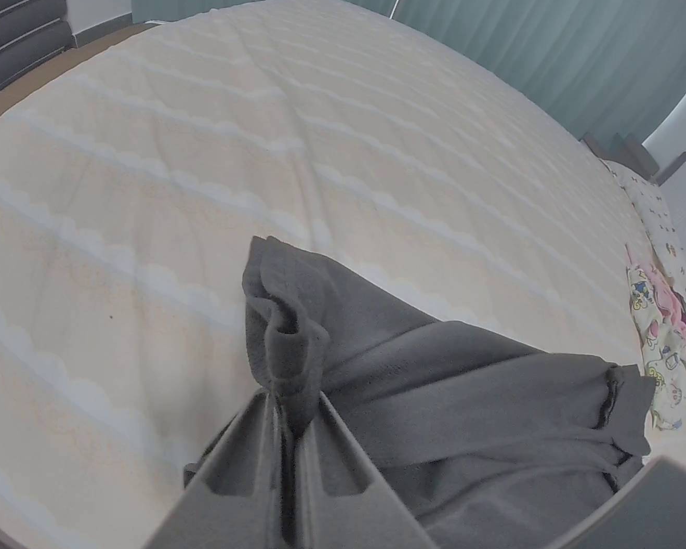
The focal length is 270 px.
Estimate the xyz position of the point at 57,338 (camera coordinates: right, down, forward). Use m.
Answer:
(-0.148, 0.039, 0.093)

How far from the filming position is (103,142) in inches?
5.93

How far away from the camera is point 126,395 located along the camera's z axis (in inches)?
3.97

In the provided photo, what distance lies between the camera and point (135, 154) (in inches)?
6.28

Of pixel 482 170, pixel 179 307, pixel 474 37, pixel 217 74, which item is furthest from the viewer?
pixel 474 37

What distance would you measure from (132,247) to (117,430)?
0.105 m

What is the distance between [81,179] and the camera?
132 mm

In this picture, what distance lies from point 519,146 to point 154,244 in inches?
24.53

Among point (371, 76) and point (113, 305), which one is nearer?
point (113, 305)

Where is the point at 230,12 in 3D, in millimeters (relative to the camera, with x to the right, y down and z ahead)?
(-205, -545, 374)

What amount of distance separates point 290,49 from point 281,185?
0.317m

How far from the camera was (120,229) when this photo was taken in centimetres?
13.3

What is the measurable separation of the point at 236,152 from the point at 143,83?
0.161m

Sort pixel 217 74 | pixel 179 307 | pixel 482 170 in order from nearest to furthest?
pixel 179 307, pixel 217 74, pixel 482 170

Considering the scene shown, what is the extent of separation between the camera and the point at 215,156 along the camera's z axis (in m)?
0.186

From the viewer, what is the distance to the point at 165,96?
19.7 centimetres

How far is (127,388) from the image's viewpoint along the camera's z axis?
4.03 inches

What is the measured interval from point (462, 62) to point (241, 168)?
999 millimetres

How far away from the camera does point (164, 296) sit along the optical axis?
13.0 centimetres

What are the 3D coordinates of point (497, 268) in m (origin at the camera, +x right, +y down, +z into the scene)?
(0.150, -0.004, 0.253)

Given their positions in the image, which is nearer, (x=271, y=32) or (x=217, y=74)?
(x=217, y=74)

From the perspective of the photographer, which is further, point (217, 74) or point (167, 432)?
point (217, 74)

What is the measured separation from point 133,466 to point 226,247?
0.435ft
